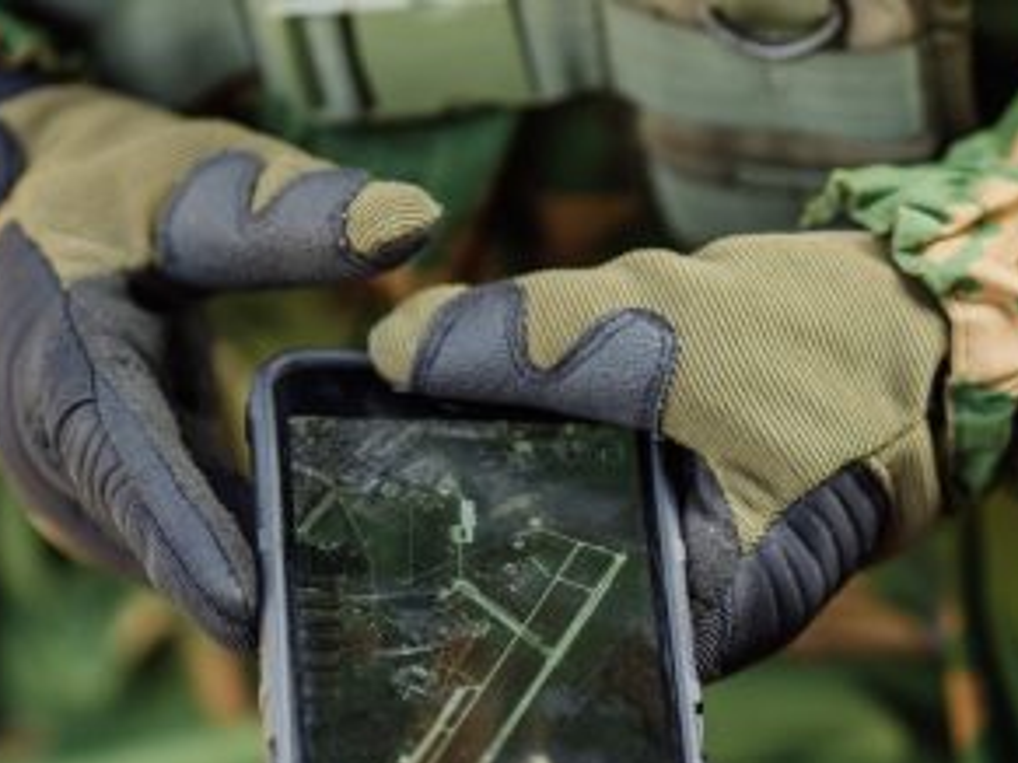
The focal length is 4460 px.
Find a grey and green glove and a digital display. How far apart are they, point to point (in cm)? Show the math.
Grey and green glove: at (117, 309), depth ≈ 128.4 cm
Digital display: at (470, 614), depth ≈ 117.7 cm
Difference across the image ≈ 13.6 cm
Depth difference = 128.4 − 117.7 = 10.7 cm
Straight-line distance = √(difference across the image² + depth difference²) = √(13.6² + 10.7²) = 17.3 cm
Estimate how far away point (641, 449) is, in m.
1.215
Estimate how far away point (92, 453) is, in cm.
122.5
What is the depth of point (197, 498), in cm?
118.9
